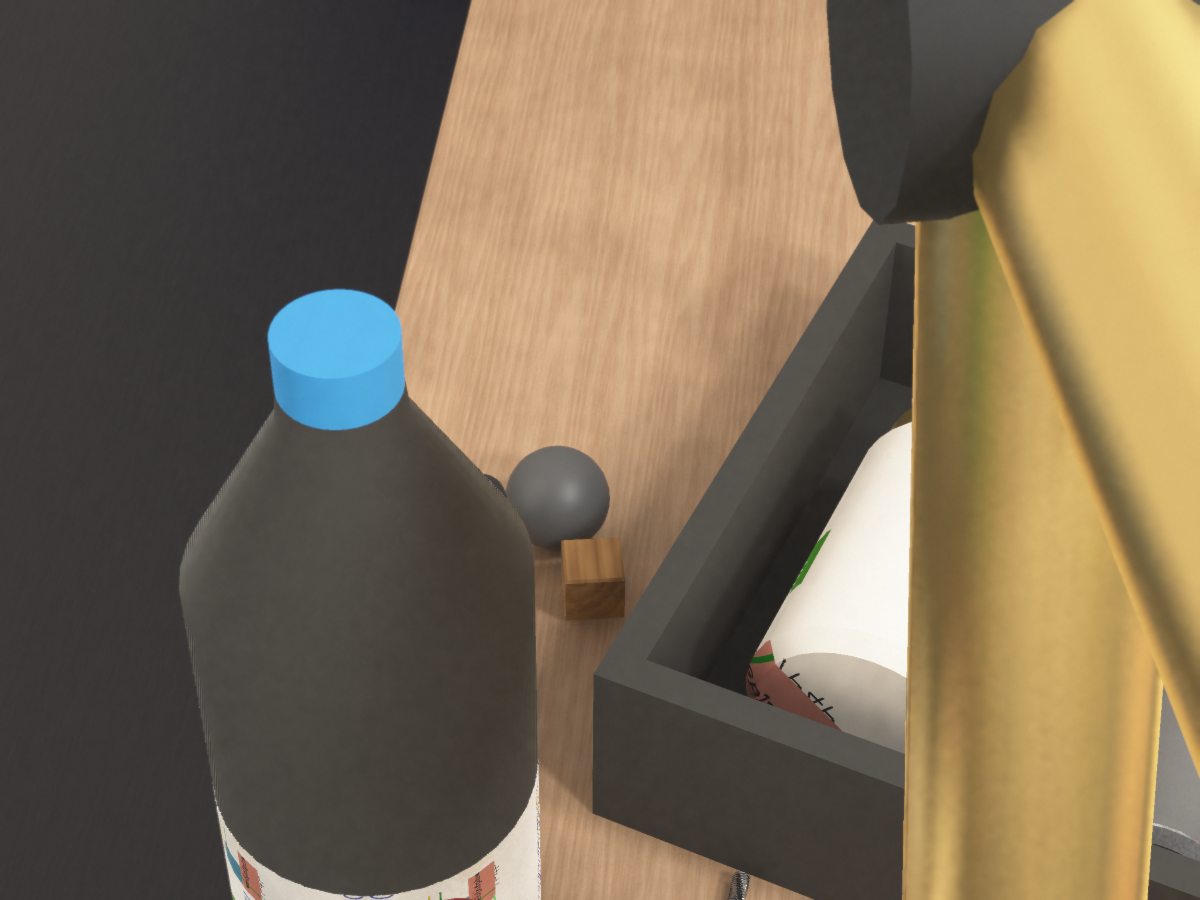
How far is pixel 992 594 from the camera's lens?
494 millimetres

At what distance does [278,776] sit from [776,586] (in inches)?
13.52

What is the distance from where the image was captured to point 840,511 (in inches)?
32.79

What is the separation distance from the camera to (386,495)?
55.2cm

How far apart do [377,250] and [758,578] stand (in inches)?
57.22

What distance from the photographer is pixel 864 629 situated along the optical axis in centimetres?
76.8

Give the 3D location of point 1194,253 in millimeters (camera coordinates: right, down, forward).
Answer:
(97, -32, 389)

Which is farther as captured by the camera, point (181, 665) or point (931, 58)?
point (181, 665)

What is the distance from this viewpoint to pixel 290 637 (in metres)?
0.56

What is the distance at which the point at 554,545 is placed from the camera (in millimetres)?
898

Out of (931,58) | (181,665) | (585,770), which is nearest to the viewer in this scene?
(931,58)

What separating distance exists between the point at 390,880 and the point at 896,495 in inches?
10.67

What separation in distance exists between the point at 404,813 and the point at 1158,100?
27.9 cm

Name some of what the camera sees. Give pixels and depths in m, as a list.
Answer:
- block (593, 578): 0.876 m
- ball (559, 495): 0.888 m

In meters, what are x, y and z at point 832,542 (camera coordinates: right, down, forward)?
(0.079, 0.031, 0.814)

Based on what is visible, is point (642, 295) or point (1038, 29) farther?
point (642, 295)

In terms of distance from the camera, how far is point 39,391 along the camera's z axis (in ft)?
7.08

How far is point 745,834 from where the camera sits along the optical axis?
0.80 metres
